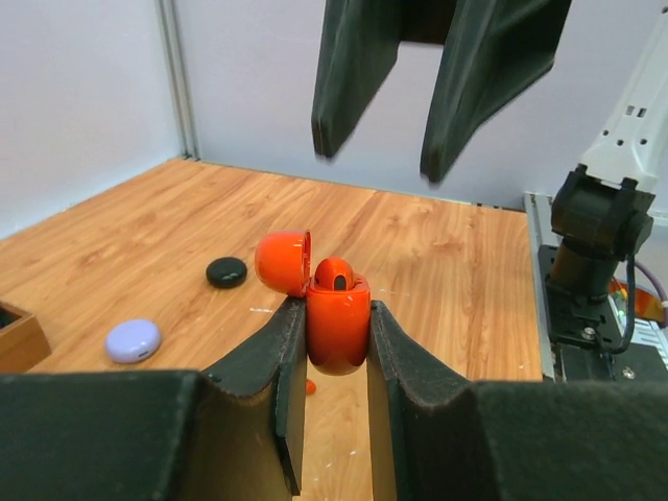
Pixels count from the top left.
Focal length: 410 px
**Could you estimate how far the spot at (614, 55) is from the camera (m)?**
0.619

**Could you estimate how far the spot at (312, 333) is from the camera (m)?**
0.122

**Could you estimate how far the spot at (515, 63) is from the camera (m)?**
0.123

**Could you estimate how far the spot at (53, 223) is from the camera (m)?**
0.609

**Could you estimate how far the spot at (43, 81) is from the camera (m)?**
0.610

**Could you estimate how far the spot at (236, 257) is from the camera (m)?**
0.545

